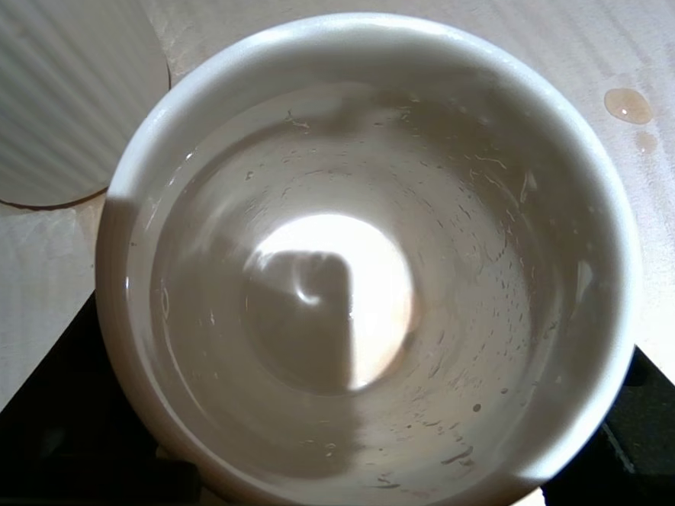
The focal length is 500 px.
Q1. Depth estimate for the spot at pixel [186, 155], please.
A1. 8.6 centimeters

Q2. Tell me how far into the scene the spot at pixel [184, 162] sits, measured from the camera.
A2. 8.7 centimeters

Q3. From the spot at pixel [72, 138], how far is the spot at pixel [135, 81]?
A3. 2.9 centimeters

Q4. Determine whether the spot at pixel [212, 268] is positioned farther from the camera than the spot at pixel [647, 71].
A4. nope

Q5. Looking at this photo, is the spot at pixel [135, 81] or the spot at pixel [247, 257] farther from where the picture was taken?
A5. the spot at pixel [135, 81]

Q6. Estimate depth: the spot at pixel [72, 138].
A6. 16.0 centimeters

